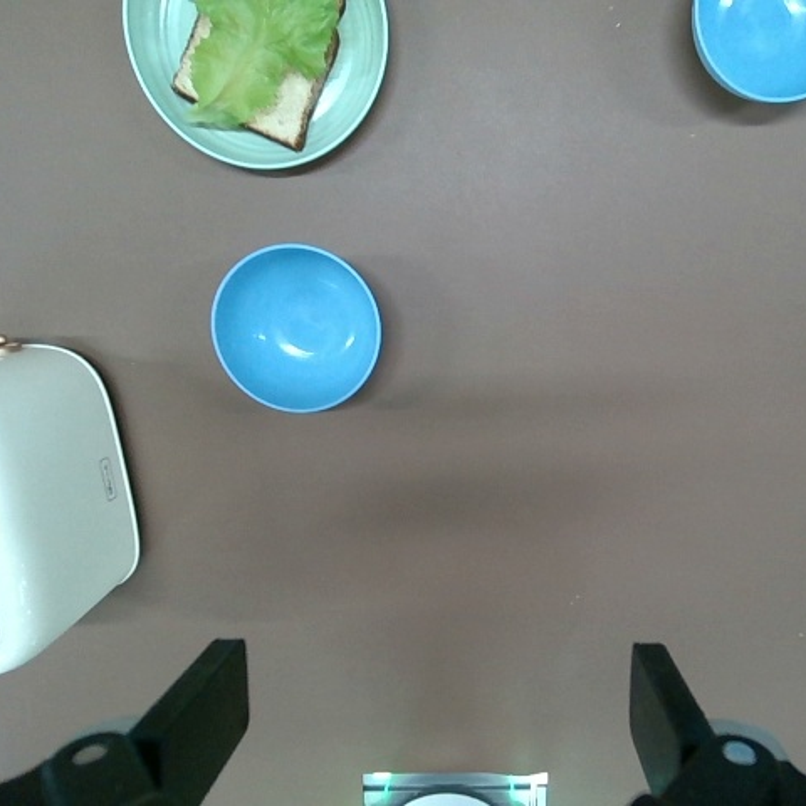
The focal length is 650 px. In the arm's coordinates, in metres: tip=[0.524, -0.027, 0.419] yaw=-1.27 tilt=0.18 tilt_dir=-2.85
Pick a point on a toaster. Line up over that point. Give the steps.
Toaster: at (39, 529)
Where the gripper would land: (472, 351)
Error right in the image ≈ -0.312 m
Error up in the image ≈ -0.099 m
Image right, in the arm's axes = (cos(yaw), sin(yaw)) = (cos(-1.27), sin(-1.27)) = (0.296, -0.955)
Image up, in the arm's axes = (-sin(yaw), cos(yaw)) = (0.955, 0.296)
Move = error right * image right + error up * image up = -0.312 * (0.296, -0.955) + (-0.099) * (0.955, 0.296) = (-0.187, 0.269) m
New position = tip + move = (0.524, -0.027) + (-0.187, 0.269) = (0.337, 0.242) m
Distance to move = sqrt((-0.187)^2 + 0.269^2) = 0.328 m
Lined up already (within 0.02 m)? 0.328 >= 0.02, so no
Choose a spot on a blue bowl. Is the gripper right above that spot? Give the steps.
Blue bowl: at (294, 319)
Where the gripper would land: (472, 351)
Error right in the image ≈ -0.152 m
Error up in the image ≈ 0.031 m
Image right, in the arm's axes = (cos(yaw), sin(yaw)) = (cos(-1.27), sin(-1.27)) = (0.296, -0.955)
Image up, in the arm's axes = (-sin(yaw), cos(yaw)) = (0.955, 0.296)
Move = error right * image right + error up * image up = -0.152 * (0.296, -0.955) + 0.031 * (0.955, 0.296) = (-0.015, 0.154) m
New position = tip + move = (0.524, -0.027) + (-0.015, 0.154) = (0.509, 0.127) m
Distance to move = sqrt((-0.015)^2 + 0.154^2) = 0.155 m
Lined up (within 0.02 m)? 0.155 >= 0.02, so no
